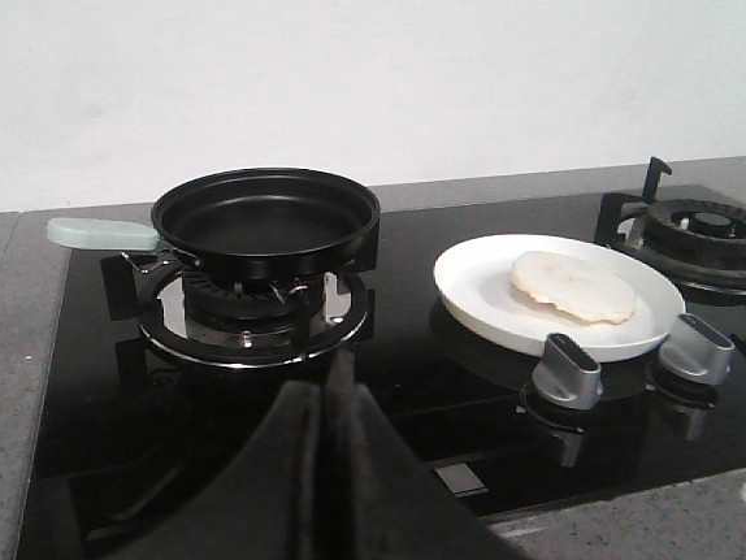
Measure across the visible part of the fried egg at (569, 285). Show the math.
Actual span ≈ 9.6 cm
Opposite edges: (515, 261), (631, 314)
Apparent span = √((631 - 515)² + (314 - 261)²) = 128 px
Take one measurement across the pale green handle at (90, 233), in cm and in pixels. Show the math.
Actual span ≈ 6.6 cm
Opposite edges: (47, 232), (157, 237)
Apparent span = √((157 - 47)² + (237 - 232)²) = 110 px
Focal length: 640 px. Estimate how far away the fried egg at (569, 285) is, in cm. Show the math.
Distance = focal length × actual span / apparent span = 640 × 9.6 / 128 = 48.0 cm
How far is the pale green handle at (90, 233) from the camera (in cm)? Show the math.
Distance = focal length × actual span / apparent span = 640 × 6.6 / 110 = 38.4 cm
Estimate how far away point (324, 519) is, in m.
0.089
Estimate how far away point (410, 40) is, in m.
0.722
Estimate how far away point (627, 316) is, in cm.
49.1
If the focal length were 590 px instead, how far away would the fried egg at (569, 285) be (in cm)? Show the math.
Distance = focal length × actual span / apparent span = 590 × 9.6 / 128 = 44.2 cm
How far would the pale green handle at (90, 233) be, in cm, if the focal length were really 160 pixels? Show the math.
Distance = focal length × actual span / apparent span = 160 × 6.6 / 110 = 9.6 cm
